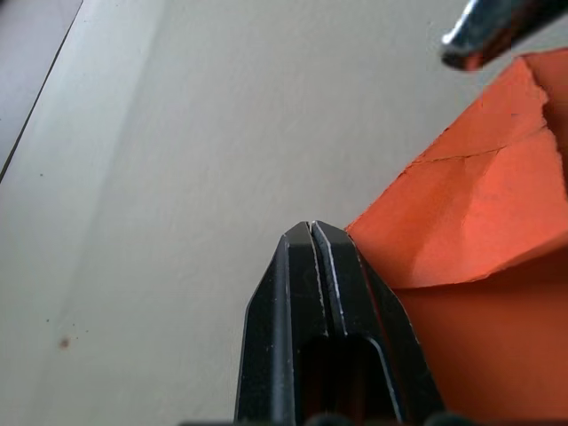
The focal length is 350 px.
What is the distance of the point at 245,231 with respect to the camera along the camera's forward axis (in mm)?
113

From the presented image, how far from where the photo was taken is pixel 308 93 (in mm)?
129

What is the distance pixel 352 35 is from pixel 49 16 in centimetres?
17.2

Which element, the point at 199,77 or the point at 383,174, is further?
the point at 199,77

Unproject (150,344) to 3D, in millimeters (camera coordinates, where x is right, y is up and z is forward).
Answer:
(-41, -40, 106)

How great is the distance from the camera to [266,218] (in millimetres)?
113

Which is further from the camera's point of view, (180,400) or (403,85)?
(403,85)

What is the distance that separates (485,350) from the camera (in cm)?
7.3

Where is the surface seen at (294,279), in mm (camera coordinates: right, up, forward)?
(2, -13, 66)

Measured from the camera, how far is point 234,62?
0.470ft

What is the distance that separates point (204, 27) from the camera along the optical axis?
0.512 feet

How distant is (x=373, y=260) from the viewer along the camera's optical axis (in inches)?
3.56

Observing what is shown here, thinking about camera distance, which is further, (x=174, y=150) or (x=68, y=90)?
(x=68, y=90)

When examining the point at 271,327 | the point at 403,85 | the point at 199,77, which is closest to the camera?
the point at 271,327

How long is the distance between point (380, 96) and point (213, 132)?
62mm

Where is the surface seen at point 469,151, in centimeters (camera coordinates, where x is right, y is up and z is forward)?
(5.0, 1.6, 9.4)

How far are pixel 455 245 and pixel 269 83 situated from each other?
90mm

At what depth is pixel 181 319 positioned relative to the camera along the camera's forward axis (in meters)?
0.11

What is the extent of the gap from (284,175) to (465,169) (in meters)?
0.05

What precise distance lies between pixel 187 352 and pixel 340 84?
10.3 centimetres

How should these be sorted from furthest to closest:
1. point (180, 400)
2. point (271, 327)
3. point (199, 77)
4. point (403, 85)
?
1. point (199, 77)
2. point (403, 85)
3. point (180, 400)
4. point (271, 327)

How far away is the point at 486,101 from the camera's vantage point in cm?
9.8

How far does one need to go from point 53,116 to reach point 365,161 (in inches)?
5.54
